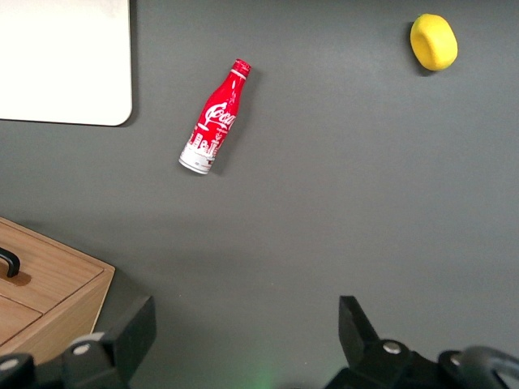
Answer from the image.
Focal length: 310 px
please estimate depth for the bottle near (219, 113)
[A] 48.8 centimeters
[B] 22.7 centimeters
A
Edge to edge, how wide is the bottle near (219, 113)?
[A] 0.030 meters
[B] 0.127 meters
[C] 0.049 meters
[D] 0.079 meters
C
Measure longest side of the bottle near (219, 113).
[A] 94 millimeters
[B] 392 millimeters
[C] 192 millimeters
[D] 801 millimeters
C
